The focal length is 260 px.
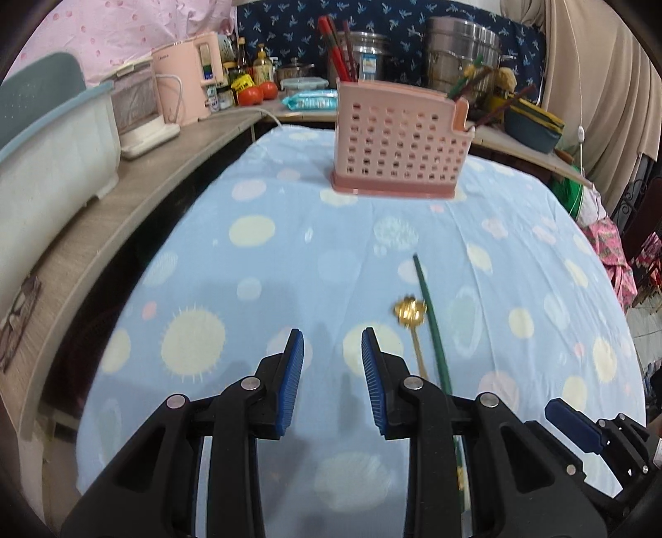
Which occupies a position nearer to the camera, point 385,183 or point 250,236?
point 250,236

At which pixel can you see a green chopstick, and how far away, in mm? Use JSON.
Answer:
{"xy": [432, 323], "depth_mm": 201}

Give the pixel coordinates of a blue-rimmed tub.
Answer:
(50, 157)

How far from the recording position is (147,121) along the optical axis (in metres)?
0.380

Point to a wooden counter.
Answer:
[104, 215]

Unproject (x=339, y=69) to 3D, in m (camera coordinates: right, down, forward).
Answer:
(0.008, -0.214, 0.212)

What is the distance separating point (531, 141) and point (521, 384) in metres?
0.806

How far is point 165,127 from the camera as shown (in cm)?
42.2

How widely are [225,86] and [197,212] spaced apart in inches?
26.57

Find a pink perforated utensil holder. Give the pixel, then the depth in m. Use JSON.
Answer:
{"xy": [399, 145], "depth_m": 0.279}

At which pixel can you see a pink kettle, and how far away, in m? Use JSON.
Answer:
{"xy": [186, 79], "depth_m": 0.417}

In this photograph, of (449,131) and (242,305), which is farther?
(449,131)

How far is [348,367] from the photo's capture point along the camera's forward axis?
17.7 cm

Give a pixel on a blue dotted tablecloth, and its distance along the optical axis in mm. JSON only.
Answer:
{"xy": [290, 257], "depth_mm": 246}

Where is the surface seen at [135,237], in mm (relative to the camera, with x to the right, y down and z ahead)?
(-254, -40, 254)

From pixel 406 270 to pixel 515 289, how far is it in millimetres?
129

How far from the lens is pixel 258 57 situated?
29.10 inches

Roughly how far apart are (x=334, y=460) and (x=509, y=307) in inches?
8.31

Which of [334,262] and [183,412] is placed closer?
[183,412]

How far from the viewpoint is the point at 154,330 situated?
0.605ft

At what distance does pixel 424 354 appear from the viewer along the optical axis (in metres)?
0.183

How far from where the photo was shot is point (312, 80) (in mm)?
680

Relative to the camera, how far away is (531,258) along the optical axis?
10.03 inches
